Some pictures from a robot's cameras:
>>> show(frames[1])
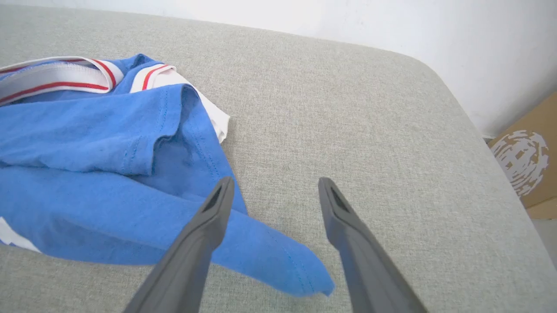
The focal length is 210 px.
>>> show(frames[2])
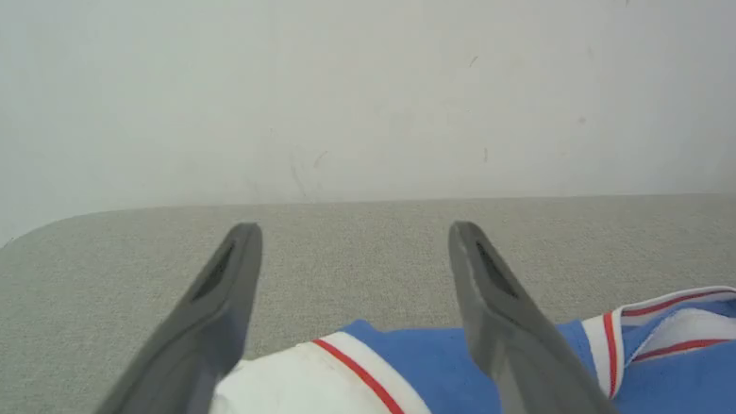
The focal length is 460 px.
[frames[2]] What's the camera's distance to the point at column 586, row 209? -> 18.0 inches
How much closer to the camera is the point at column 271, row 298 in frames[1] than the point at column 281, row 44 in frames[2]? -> 16.2 inches
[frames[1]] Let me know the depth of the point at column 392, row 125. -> 10.2 inches
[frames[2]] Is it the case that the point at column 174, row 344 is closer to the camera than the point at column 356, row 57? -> yep
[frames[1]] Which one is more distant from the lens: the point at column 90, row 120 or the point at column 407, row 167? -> the point at column 407, row 167
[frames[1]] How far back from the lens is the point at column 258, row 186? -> 7.4 inches
